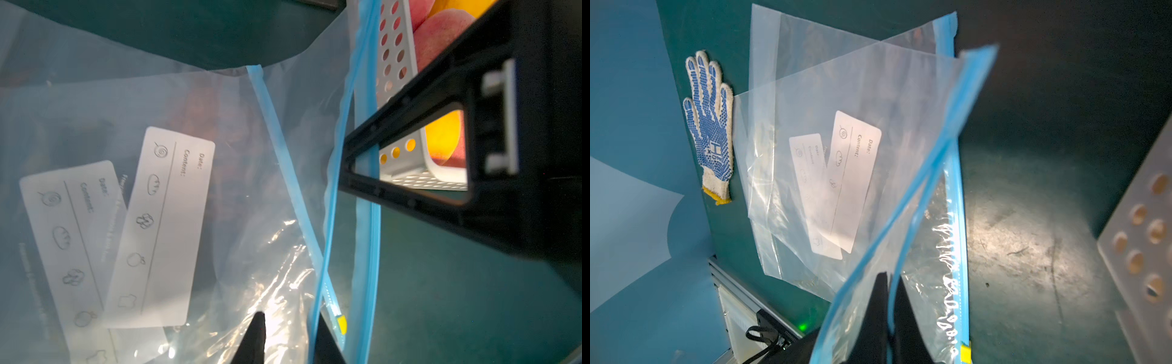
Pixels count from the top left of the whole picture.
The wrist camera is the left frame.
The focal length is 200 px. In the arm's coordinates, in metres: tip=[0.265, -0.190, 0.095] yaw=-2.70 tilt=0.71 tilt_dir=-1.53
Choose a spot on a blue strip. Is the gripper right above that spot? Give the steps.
Blue strip: at (277, 132)
Spot straight below the gripper: (257, 278)
Gap right in the image ~ 0.016 m
Gap up in the image ~ 0.122 m
Image right, in the arm's axes = (cos(yaw), sin(yaw)) = (cos(-2.70), sin(-2.70)) = (-0.904, -0.427)
Image up, in the arm's axes = (-sin(yaw), cos(yaw)) = (0.427, -0.904)
Move = gap right * image right + gap up * image up = 0.016 * (-0.904, -0.427) + 0.122 * (0.427, -0.904) = (0.038, -0.117) m
Target = tip + move = (0.265, -0.190) + (0.038, -0.117) = (0.303, -0.307) m
Distance to move = sqrt(0.038**2 + (-0.117)**2) = 0.123 m
Lined up (within 0.02 m)? 0.123 >= 0.02, so no
